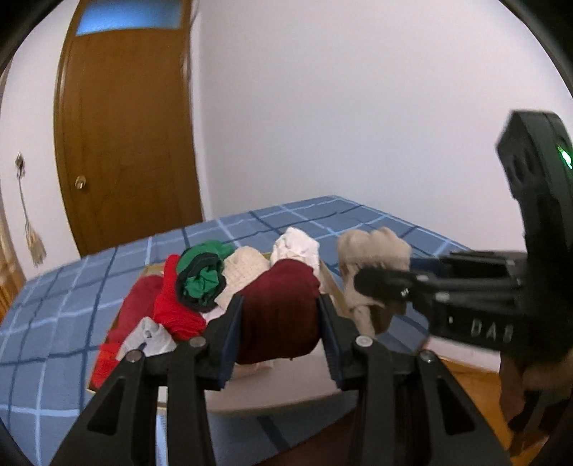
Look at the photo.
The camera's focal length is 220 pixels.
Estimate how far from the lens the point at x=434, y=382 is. 4.8 cm.
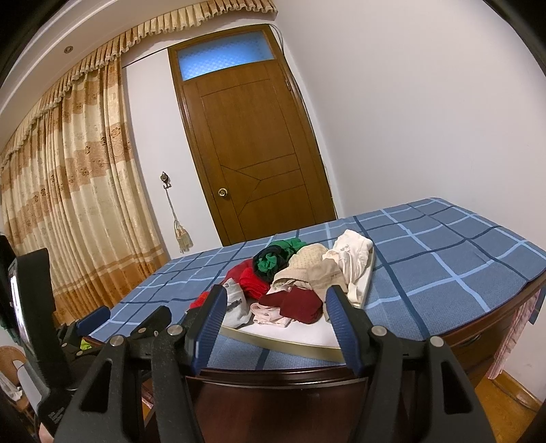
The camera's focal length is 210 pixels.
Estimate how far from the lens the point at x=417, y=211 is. 55.0 cm.
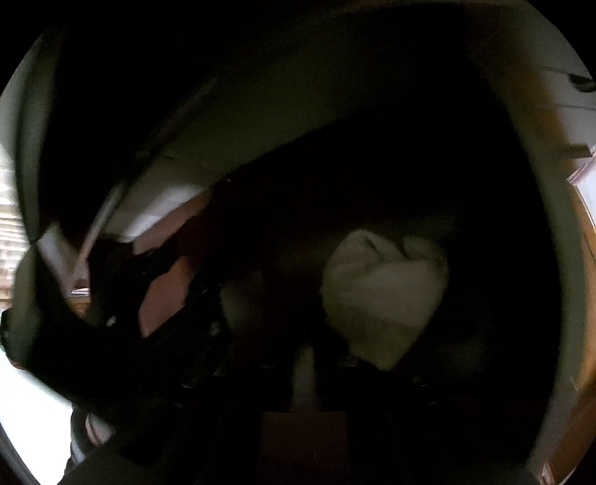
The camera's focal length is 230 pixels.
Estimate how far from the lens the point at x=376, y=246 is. 13.1 cm.
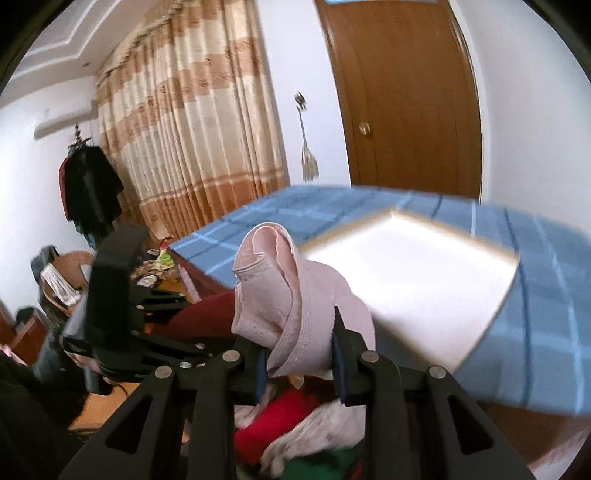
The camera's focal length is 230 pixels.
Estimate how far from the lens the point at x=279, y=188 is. 154.7 cm.
